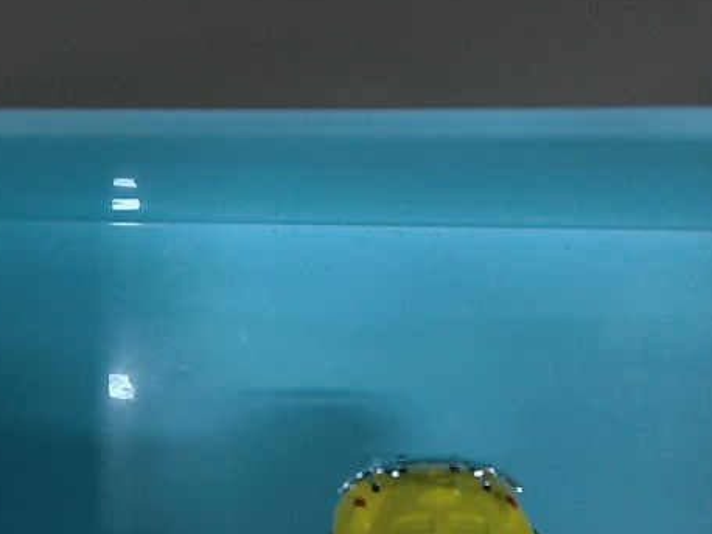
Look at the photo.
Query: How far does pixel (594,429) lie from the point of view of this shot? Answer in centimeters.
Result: Around 20.1 centimeters.
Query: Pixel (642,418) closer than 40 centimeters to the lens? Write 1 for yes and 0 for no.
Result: 1
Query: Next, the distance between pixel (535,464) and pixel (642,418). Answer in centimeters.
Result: Around 3.3 centimeters.
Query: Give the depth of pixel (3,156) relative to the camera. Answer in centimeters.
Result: Around 14.3 centimeters.
